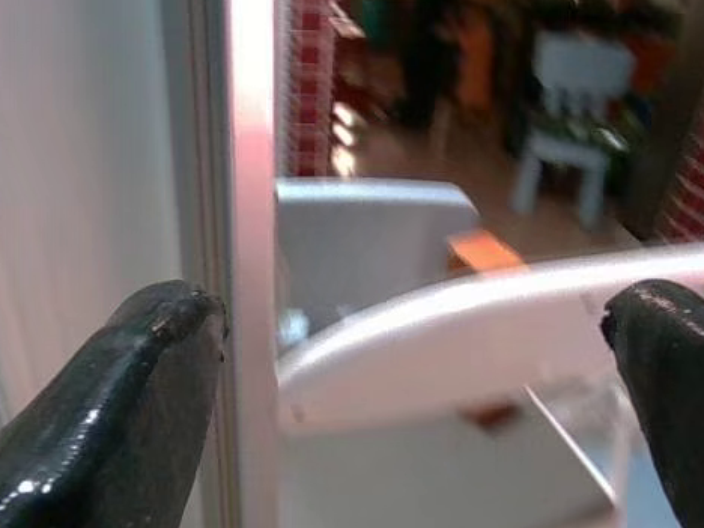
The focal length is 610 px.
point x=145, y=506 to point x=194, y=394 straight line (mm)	20
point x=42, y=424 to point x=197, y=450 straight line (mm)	32
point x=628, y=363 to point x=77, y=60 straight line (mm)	222
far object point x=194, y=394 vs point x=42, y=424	point x=194, y=394
